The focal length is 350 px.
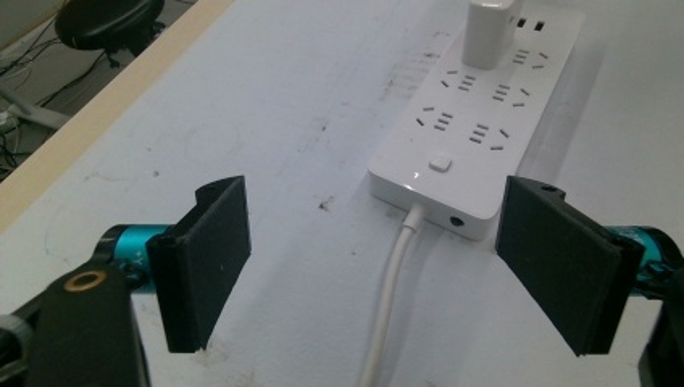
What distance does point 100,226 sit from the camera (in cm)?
28.1

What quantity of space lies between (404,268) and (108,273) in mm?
181

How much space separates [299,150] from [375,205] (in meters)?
0.08

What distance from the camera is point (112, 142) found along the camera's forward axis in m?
0.33

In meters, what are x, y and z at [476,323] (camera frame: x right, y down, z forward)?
(0.077, 0.074, 0.200)

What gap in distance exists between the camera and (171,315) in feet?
0.24

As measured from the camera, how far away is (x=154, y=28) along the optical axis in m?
1.04

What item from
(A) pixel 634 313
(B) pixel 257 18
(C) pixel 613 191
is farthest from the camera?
(B) pixel 257 18

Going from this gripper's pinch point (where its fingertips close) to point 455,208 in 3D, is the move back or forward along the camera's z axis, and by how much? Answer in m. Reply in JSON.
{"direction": "forward", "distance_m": 0.094}

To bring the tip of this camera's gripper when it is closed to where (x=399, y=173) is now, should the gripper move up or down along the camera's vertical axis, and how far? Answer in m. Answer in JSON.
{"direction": "up", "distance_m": 0.021}

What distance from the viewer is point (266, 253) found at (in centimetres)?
24.4

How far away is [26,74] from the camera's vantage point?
5.418 feet

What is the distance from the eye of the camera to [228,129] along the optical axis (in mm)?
315

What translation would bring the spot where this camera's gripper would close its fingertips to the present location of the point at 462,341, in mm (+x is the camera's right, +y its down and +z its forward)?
(58, 76, 83)

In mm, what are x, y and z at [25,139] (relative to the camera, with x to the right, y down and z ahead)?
(-1280, -219, 1403)

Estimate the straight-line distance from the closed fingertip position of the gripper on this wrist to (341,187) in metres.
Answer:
0.15

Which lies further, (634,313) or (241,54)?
(241,54)

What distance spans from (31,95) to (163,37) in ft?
5.39

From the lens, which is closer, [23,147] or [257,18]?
[257,18]

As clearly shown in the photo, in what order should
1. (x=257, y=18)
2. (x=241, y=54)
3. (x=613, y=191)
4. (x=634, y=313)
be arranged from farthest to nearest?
(x=257, y=18), (x=241, y=54), (x=613, y=191), (x=634, y=313)

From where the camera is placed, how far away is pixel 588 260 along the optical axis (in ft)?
0.24

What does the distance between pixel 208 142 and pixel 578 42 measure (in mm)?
337

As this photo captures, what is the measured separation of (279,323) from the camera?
21.8 centimetres

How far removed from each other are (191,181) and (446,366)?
233 mm

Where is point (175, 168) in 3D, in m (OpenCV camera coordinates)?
(-0.144, -0.022, 0.301)

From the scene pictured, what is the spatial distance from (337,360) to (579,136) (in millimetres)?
231

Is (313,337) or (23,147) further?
(23,147)
